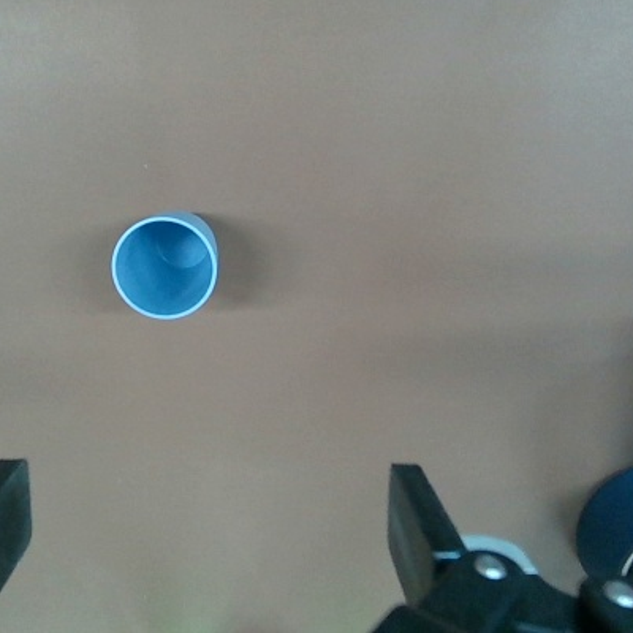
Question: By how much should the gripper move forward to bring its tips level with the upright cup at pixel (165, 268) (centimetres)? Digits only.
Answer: 38

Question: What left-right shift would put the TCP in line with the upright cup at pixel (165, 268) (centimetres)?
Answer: 6 to the left

